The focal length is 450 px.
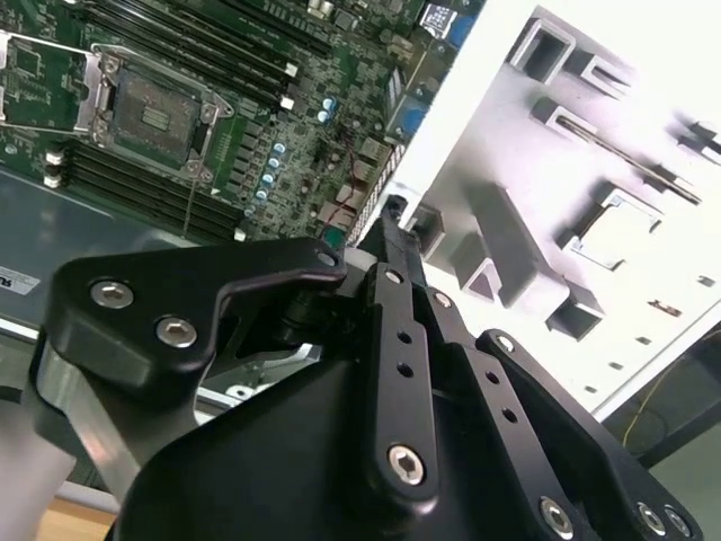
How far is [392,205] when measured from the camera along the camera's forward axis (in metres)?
0.198

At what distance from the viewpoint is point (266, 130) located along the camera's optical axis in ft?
1.088

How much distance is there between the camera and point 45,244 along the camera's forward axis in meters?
0.311

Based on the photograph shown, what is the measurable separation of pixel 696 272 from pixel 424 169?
36.0 centimetres

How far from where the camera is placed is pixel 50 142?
341 millimetres

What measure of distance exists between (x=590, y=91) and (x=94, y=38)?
0.352 metres

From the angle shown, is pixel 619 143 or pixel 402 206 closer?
pixel 402 206

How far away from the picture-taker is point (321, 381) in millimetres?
82

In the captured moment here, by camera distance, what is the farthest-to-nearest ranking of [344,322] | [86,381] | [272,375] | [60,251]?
[60,251] → [272,375] → [344,322] → [86,381]

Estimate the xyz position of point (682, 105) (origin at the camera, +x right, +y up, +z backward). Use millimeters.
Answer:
(238, 120, -324)

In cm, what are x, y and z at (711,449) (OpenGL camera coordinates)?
(132.1, -67.8, -165.3)

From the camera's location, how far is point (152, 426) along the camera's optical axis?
0.066 m

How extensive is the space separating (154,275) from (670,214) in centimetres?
41.5

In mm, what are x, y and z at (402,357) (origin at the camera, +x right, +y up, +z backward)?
(8, -17, -86)

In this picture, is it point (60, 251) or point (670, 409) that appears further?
point (670, 409)

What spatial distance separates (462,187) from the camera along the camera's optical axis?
1.193 ft

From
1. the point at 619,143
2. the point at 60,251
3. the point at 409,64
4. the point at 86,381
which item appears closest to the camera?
the point at 86,381

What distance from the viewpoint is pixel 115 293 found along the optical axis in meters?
0.072

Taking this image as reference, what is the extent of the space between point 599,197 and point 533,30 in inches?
5.96

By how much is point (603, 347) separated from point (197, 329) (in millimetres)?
479

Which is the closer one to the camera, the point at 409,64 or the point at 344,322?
the point at 344,322

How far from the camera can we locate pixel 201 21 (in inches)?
11.55

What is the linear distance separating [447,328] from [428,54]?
145 mm
